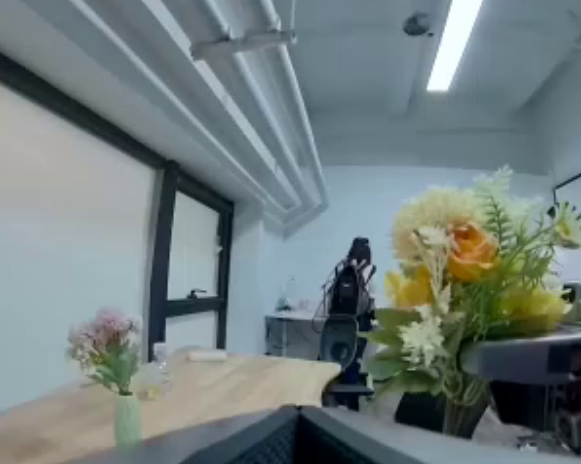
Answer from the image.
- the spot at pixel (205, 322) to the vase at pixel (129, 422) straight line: 6.1 ft.
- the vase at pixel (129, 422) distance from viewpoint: 1.6 ft.
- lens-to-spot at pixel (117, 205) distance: 4.7 ft.
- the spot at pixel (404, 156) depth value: 11.7 ft.
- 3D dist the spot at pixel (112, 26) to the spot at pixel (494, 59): 11.2 ft.
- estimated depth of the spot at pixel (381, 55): 9.2 ft.
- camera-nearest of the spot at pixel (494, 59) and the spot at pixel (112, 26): The spot at pixel (112, 26).
